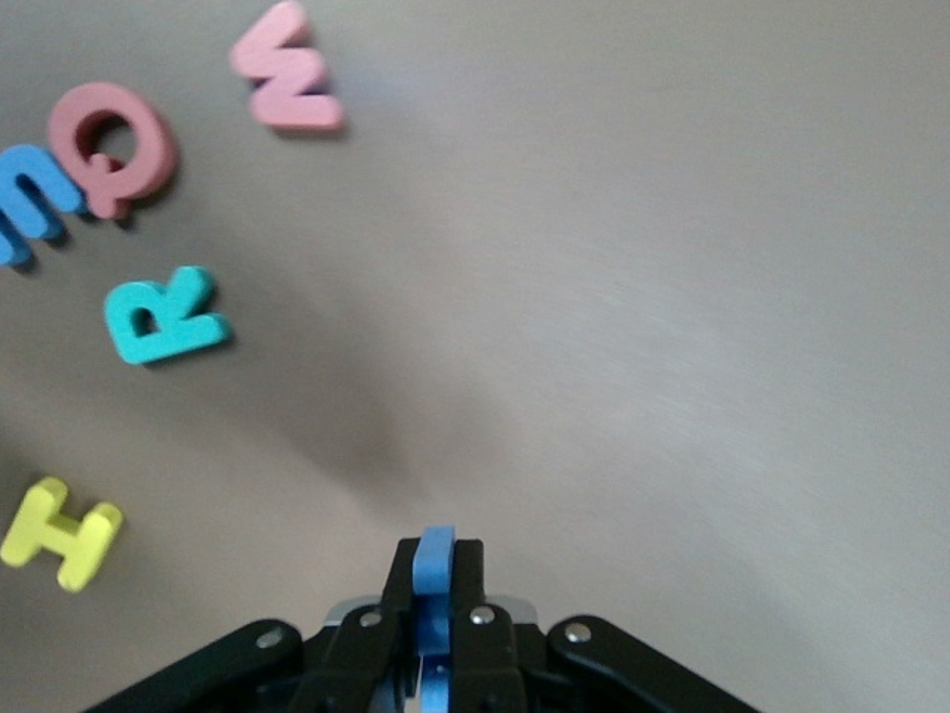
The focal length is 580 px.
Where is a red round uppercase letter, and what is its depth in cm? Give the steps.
Position in the image: (110, 181)
Endpoints: (68, 172), (157, 114)
Size in the image = sqrt((157 - 68)^2 + (172 - 114)^2) = 106 px
Physical size ≈ 3.3 cm
Distance from the camera = focal length * physical size / size in the image = 580 * 3.3 / 106 = 18.1 cm
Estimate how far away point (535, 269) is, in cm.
19.3
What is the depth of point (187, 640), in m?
0.215
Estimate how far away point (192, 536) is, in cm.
20.6
